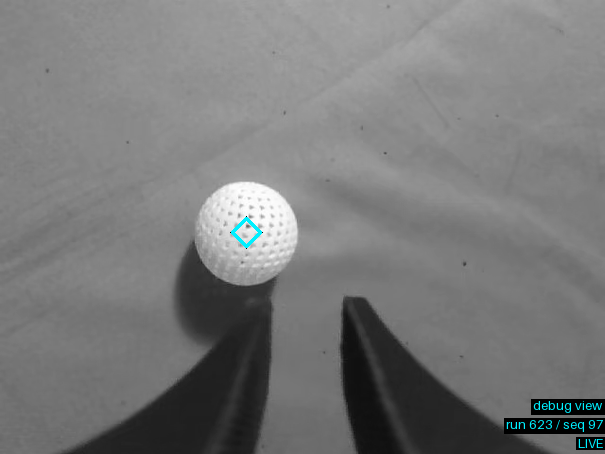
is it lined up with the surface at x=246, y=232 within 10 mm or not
No.

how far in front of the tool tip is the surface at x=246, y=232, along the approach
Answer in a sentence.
Projected onto the approach axis, the distance from the fingertips to the surface at x=246, y=232 comes to 51 mm.

